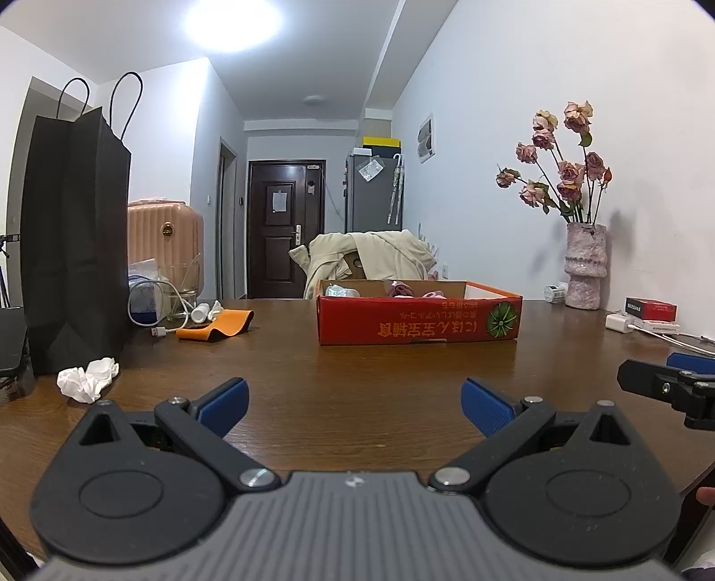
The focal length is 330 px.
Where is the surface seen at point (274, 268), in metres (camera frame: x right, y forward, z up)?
(-1.231, 4.850, 0.443)

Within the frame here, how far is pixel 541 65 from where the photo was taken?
0.894 meters

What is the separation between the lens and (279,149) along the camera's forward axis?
179.28 inches

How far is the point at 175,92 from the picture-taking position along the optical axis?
2.325m

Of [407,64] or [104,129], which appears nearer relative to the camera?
[104,129]

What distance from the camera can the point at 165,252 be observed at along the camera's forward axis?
607 mm

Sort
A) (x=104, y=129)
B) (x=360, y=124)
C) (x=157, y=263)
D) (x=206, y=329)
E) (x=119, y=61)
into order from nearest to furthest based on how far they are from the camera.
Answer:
(x=104, y=129) < (x=206, y=329) < (x=157, y=263) < (x=119, y=61) < (x=360, y=124)

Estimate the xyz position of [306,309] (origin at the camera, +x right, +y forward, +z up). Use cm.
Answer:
(-11.0, 72.1, -2.3)

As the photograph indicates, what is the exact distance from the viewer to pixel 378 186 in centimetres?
314.5

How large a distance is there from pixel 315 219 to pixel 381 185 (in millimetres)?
1884

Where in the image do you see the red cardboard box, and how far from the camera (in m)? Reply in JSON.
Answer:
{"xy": [418, 319], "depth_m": 0.477}

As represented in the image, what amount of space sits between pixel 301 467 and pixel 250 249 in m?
4.907

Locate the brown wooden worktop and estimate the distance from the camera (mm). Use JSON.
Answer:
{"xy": [358, 362], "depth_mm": 407}

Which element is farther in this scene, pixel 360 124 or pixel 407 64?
pixel 360 124

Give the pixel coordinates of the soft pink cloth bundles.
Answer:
(404, 289)

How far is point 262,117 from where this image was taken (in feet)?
13.437

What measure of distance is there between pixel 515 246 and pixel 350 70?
2734mm

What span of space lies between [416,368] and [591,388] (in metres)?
0.216

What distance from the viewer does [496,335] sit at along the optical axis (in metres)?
0.499

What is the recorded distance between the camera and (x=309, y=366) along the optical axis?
0.390 m
